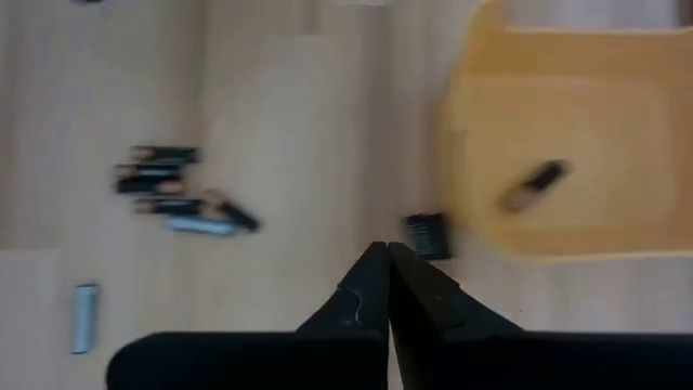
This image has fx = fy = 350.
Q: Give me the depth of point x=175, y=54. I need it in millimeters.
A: Approximately 258mm.
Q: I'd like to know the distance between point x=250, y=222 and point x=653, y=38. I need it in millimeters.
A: Approximately 291mm.
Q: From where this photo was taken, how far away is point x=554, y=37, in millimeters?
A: Approximately 225mm.
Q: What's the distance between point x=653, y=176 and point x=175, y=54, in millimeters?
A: Approximately 366mm.
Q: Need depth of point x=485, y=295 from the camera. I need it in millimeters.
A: Approximately 252mm.
